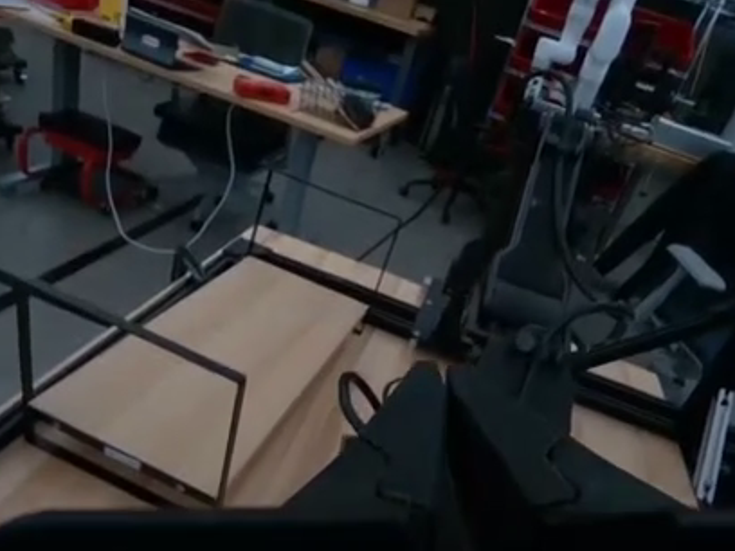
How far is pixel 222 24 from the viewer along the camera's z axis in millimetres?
2867

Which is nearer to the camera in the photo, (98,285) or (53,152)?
(98,285)

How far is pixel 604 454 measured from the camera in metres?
0.759

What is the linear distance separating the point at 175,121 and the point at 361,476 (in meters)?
3.022

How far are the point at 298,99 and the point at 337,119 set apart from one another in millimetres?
184

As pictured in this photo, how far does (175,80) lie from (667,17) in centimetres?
346.8

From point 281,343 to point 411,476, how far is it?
2.174 feet

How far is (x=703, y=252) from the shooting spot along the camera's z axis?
2.146m

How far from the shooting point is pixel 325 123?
215.3cm

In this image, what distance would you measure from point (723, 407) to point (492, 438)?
2.821 ft

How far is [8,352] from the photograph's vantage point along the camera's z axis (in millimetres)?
1826

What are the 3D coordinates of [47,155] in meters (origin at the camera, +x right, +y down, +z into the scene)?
(-1.500, -0.561, 2.800)

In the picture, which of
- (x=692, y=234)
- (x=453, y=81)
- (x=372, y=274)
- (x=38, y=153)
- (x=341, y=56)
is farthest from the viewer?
(x=341, y=56)

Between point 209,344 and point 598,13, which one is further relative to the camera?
point 598,13

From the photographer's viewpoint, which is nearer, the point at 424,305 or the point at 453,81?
the point at 424,305

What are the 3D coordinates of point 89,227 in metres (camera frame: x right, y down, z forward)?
(-1.226, -0.209, 2.619)

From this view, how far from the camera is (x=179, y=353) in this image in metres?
0.438

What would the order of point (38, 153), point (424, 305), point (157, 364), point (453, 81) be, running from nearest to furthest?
1. point (157, 364)
2. point (424, 305)
3. point (38, 153)
4. point (453, 81)

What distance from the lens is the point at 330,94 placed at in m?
2.386

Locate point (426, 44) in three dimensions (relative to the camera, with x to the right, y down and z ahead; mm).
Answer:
(456, -1790, 4542)

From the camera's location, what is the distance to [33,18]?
2290 mm

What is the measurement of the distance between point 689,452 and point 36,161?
293.7 centimetres

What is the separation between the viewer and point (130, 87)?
330.9 cm
